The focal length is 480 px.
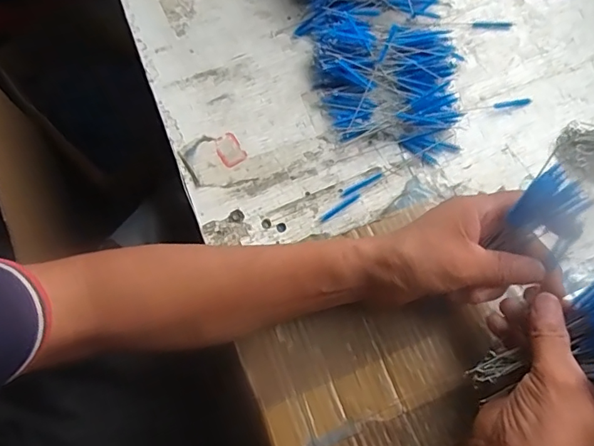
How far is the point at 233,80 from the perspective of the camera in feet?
1.70

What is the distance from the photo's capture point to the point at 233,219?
18.10 inches

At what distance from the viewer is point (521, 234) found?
0.34 m

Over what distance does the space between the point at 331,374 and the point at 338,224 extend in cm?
13.4

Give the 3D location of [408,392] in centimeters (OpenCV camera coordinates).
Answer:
(9.1, 13.8, 39.1)

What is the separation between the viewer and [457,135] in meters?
0.47

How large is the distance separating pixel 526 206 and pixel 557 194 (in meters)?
0.02

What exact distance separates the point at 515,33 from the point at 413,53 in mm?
134

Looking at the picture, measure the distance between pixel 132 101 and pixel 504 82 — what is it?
111.0cm

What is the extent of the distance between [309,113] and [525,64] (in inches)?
9.47

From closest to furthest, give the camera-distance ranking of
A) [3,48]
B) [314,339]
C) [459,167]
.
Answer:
[314,339], [459,167], [3,48]

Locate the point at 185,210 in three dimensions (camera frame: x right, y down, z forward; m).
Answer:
(-0.129, -0.015, 0.582)

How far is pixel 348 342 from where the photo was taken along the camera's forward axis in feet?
1.35

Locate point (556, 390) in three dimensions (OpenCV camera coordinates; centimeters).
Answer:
(15.9, 10.2, 28.5)

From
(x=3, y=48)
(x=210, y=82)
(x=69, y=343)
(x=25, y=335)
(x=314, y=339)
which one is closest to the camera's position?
(x=25, y=335)

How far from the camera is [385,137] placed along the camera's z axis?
476 millimetres

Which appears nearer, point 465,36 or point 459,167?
point 459,167

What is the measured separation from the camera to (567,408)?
283 millimetres

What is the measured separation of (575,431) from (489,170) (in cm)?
25.1

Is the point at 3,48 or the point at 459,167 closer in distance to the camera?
the point at 459,167

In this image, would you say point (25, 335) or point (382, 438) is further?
point (382, 438)

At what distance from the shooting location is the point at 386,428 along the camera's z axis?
0.38 m

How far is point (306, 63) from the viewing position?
518 millimetres
